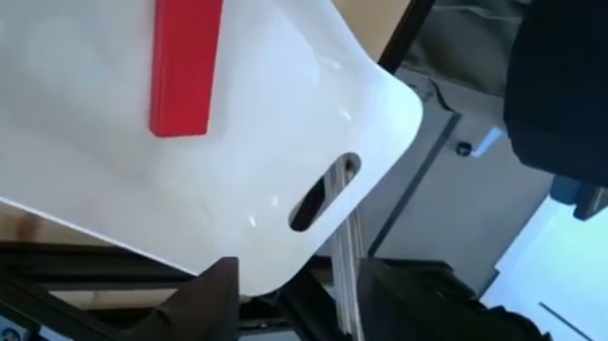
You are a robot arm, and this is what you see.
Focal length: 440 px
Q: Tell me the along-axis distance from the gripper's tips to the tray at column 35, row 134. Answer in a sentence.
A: For the fingertips to be even with the tray at column 35, row 134, the arm must advance 4.8in.
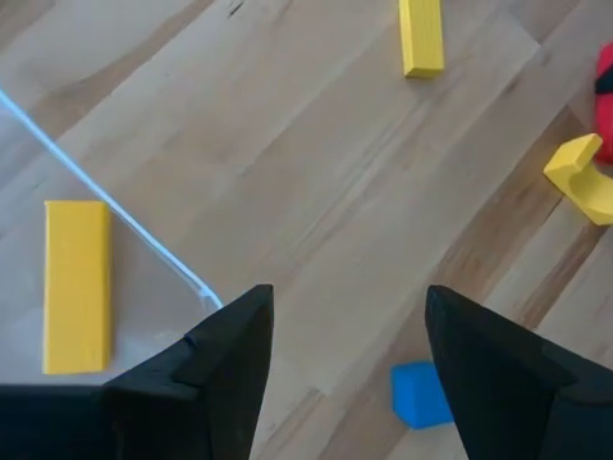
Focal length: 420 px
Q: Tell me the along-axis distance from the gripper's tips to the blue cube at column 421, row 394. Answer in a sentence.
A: For the fingertips to be even with the blue cube at column 421, row 394, the arm must advance 4.2in.
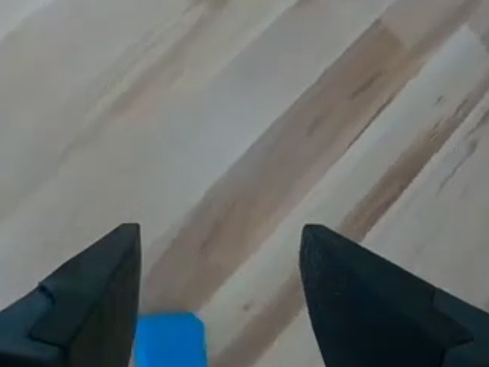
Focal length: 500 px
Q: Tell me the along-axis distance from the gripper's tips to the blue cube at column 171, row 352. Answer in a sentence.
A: For the fingertips to be even with the blue cube at column 171, row 352, the arm must advance 3.8in.
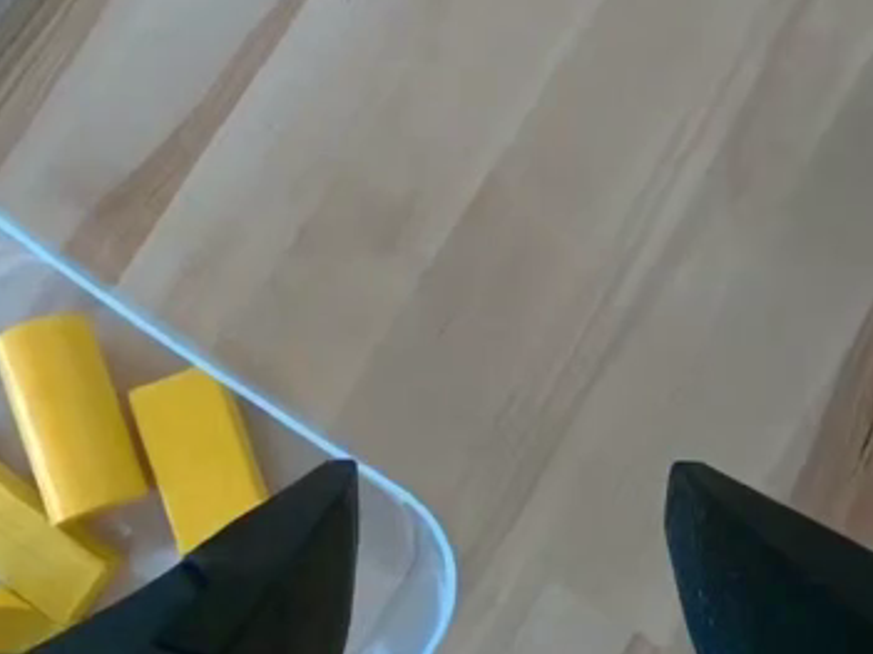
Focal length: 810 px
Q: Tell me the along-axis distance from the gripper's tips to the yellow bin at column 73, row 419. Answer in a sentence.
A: For the fingertips to be even with the yellow bin at column 73, row 419, the arm must advance 5.0in.
